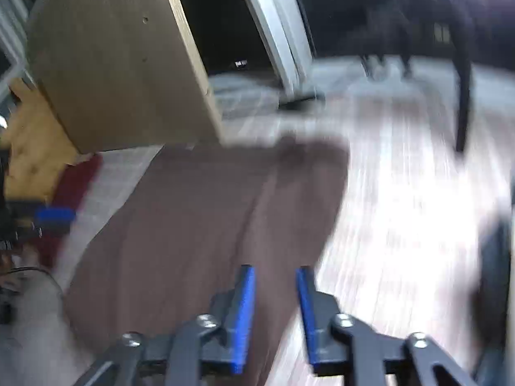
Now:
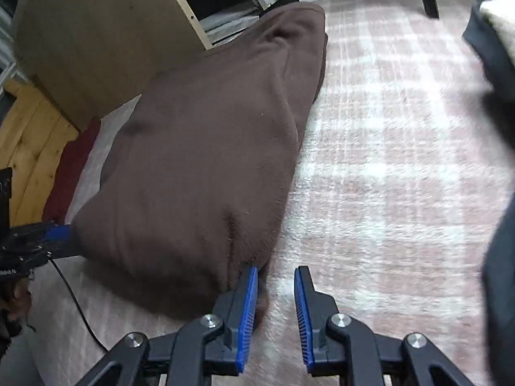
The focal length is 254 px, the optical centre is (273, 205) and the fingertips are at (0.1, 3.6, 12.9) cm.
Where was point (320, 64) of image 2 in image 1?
[333, 211]
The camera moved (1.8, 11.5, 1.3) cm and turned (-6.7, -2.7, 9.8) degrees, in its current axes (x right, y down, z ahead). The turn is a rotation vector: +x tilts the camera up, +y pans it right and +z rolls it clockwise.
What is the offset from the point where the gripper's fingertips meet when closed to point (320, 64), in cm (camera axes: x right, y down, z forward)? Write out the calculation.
Match in image 1: (333, 211)
Lens distortion: too large to triangulate
Depth by eye ≈ 22.2 cm
Right of the camera ≈ 4.7 cm
Down from the camera ≈ -14.1 cm
Offset = (right, down, depth) - fingertips = (4.7, -14.1, 22.2) - (0.1, 3.6, 12.9) = (4.6, -17.7, 9.3) cm
Between the fingers? no
